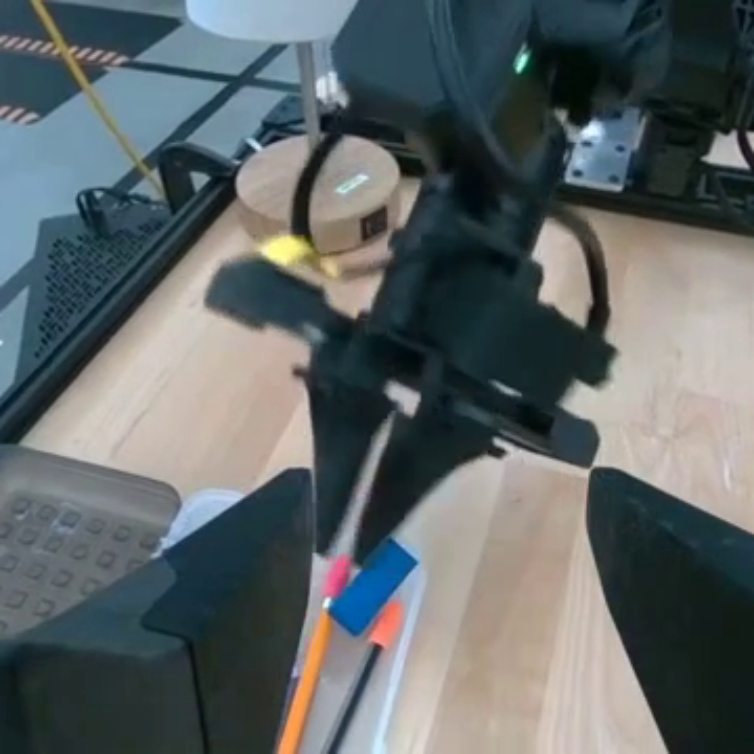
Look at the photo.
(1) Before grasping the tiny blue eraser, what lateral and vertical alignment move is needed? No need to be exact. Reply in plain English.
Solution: 24 mm to the left and 158 mm down, then it's aligned.
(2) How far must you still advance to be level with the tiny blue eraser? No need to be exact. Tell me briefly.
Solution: Roughly 190 mm.
